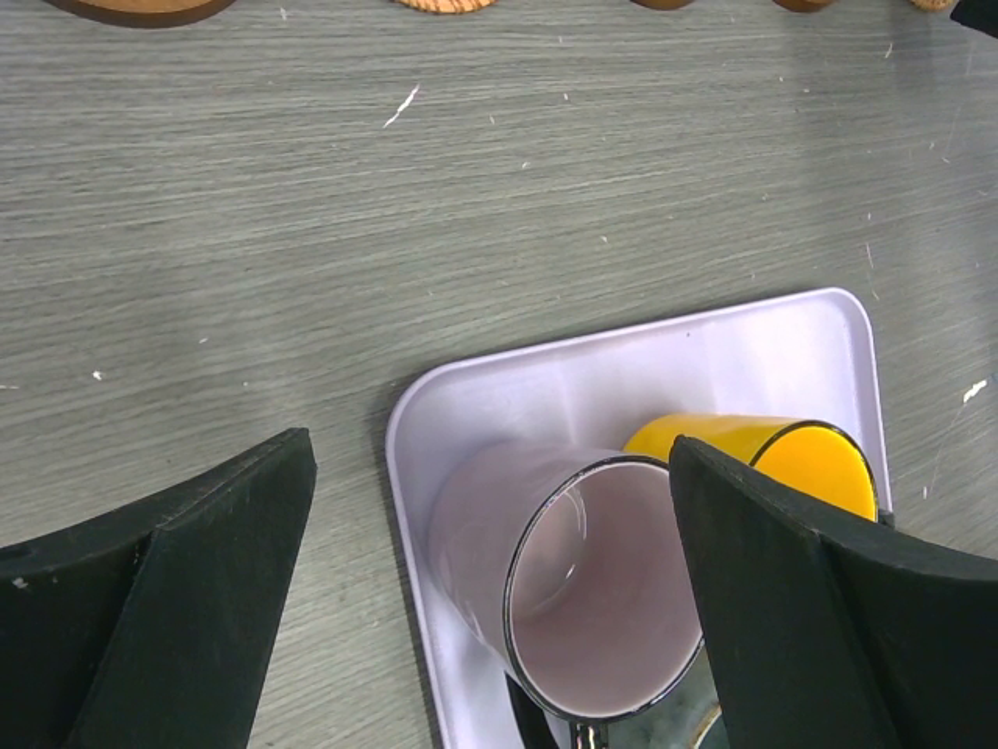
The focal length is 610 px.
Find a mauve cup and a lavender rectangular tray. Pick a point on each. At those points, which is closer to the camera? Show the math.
Mauve cup: pixel (555, 553), depth ≈ 28.0 cm
Lavender rectangular tray: pixel (788, 354), depth ≈ 35.7 cm
Comparison: 28.0 < 35.7
Closer: mauve cup
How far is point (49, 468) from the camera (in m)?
0.208
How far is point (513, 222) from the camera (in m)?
0.283
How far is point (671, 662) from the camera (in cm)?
21.6
